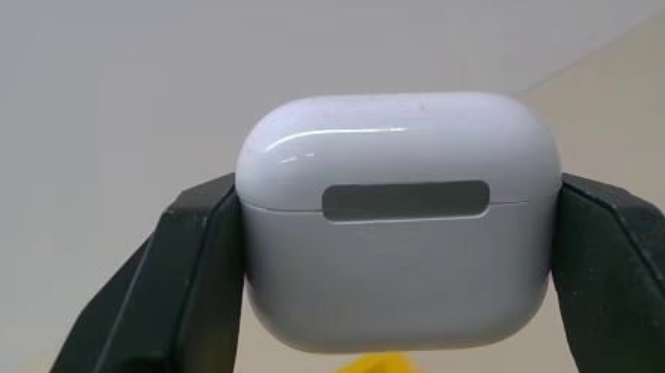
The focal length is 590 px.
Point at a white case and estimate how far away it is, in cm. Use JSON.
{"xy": [399, 211], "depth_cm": 8.7}
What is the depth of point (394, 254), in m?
0.088
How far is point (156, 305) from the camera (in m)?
0.064
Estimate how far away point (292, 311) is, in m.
0.092
